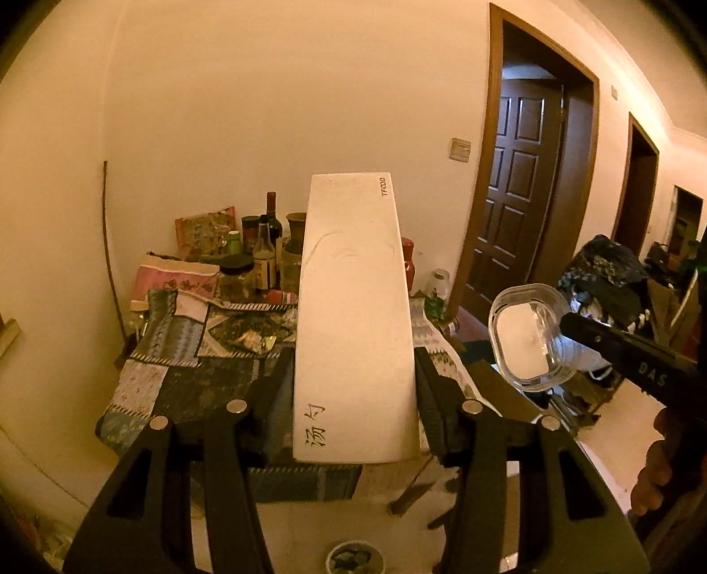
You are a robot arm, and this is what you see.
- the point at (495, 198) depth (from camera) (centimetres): 169
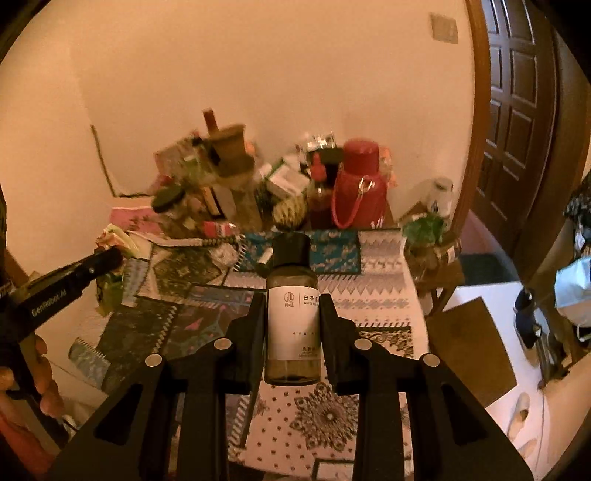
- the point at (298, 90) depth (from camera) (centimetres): 53
